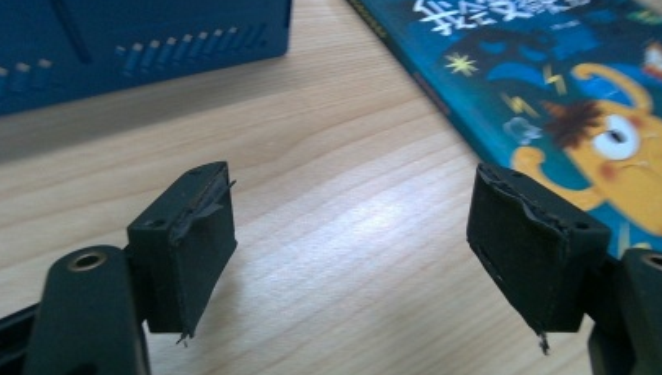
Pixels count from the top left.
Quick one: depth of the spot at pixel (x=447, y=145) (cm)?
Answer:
15.9 cm.
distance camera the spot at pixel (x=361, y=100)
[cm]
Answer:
16.6 cm.
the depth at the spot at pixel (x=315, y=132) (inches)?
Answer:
5.9 in.
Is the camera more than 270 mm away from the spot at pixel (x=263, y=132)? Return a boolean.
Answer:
False
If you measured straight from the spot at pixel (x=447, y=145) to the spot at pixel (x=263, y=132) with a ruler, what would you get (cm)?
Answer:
8.2 cm.
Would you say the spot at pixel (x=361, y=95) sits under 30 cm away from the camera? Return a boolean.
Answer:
True
